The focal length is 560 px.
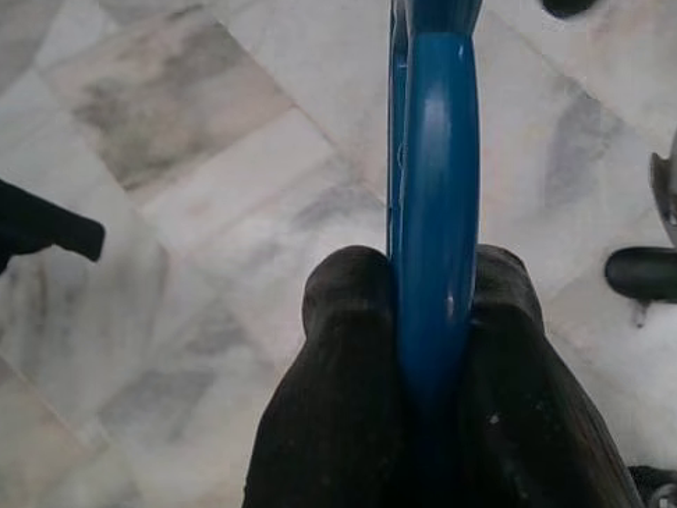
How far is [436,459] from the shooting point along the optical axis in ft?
0.204

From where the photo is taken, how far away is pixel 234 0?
94.6 centimetres

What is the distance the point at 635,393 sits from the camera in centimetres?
63.3

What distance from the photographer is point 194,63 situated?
93.6 cm

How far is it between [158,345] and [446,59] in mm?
829

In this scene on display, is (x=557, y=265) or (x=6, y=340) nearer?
(x=557, y=265)

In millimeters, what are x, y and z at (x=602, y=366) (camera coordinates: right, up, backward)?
(314, -135, -645)

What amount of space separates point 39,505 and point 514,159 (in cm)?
84.5

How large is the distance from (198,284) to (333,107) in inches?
13.14

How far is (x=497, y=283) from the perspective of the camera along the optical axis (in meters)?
0.077

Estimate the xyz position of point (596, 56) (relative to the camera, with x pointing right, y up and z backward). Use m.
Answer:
(0.353, 0.270, -0.744)

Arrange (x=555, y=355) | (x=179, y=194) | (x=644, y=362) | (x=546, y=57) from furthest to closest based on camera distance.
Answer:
(x=179, y=194)
(x=546, y=57)
(x=644, y=362)
(x=555, y=355)

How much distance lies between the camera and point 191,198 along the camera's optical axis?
87.6 centimetres

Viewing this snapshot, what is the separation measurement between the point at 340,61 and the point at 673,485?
2.372ft

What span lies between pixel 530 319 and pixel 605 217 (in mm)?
694

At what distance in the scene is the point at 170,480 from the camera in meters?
0.775

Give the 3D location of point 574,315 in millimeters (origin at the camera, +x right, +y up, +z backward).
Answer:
(289, -76, -668)

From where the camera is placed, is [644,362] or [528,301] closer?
[528,301]

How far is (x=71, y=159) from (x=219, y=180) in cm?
28.4

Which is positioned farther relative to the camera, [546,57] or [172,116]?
[172,116]

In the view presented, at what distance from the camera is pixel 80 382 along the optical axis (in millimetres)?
857

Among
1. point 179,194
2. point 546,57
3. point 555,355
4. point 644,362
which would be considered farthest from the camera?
point 179,194

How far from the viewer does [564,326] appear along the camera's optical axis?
0.667 m
